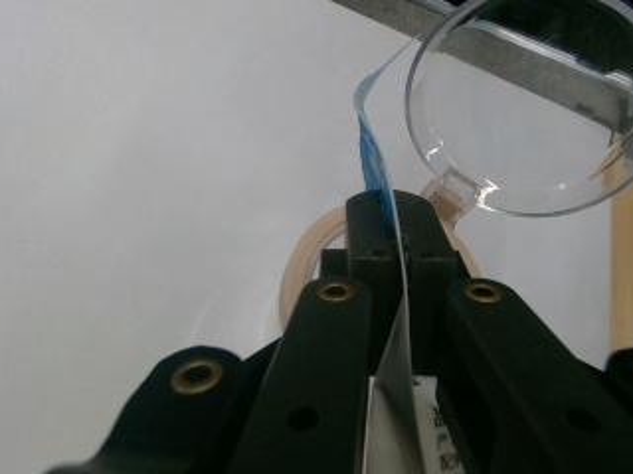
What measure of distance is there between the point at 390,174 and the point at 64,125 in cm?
20.3

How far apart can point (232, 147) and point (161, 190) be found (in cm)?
5.2

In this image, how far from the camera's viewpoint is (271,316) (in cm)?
24.1

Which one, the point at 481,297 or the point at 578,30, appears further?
the point at 578,30

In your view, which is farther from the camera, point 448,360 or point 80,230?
point 80,230

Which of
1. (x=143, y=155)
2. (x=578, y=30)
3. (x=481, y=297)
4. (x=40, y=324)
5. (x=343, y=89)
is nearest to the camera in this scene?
(x=481, y=297)

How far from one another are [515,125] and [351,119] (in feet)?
0.561

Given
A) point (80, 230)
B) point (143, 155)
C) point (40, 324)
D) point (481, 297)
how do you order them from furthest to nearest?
1. point (143, 155)
2. point (80, 230)
3. point (40, 324)
4. point (481, 297)

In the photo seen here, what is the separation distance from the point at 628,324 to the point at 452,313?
0.290 metres

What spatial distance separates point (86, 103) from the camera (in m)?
0.272

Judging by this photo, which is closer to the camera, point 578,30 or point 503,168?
point 578,30

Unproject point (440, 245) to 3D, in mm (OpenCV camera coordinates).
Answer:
(27, 2, 93)

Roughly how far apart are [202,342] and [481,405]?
0.186 metres

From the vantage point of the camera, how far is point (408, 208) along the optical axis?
118 mm

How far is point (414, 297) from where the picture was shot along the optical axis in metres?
0.089

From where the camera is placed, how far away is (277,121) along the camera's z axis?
0.293 m

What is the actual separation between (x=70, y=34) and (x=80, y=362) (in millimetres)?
211

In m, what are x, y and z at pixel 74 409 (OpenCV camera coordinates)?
(-0.112, 0.081, 0.209)

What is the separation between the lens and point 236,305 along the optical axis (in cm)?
24.1

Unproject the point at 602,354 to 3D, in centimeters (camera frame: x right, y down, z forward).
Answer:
(19.2, 7.9, 27.0)

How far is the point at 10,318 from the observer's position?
0.722 feet

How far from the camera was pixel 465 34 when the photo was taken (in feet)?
0.430

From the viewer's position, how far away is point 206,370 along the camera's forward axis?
2.53 inches
